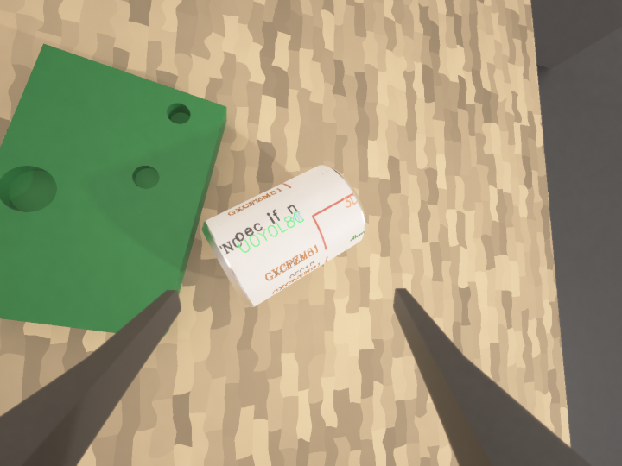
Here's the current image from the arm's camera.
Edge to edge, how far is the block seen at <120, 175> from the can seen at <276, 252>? ~1 cm
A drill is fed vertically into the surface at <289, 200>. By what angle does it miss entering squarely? ~31°
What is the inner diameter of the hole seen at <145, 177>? ~2 cm
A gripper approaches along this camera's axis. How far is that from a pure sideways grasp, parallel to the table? ~73°
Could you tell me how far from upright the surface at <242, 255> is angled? ~88°
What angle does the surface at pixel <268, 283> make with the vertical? ~49°
